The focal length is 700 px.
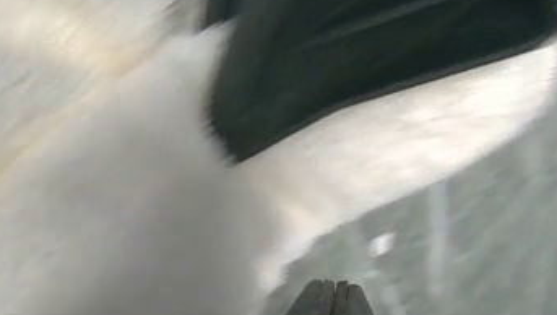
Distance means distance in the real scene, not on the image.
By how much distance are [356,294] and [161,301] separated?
42mm

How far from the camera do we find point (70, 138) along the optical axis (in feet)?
0.463

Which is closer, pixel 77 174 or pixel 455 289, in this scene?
pixel 77 174

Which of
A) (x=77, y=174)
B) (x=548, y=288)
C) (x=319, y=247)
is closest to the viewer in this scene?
(x=77, y=174)

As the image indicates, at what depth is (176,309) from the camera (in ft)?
0.486

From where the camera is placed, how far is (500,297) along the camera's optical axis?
0.834 feet

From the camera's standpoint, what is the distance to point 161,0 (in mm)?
155

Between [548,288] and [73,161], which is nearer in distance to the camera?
[73,161]

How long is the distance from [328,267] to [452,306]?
0.192 feet

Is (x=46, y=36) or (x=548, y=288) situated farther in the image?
(x=548, y=288)

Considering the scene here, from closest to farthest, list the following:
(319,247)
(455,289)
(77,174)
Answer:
(77,174) < (319,247) < (455,289)

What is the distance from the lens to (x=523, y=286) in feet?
0.857

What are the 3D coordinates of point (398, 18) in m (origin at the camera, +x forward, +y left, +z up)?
(0.134, -0.023, 0.026)

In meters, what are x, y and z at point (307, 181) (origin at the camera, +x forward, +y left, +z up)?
(0.175, -0.008, -0.006)

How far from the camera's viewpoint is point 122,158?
143 mm

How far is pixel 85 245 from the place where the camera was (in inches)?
5.39

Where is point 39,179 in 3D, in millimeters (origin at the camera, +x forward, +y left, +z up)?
(137, 44, -4)

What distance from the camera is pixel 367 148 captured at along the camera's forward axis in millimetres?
170

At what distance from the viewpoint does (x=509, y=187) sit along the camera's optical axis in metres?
0.251

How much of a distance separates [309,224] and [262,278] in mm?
21

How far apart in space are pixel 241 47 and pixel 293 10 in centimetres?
1.3

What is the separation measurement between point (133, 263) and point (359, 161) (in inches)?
2.39
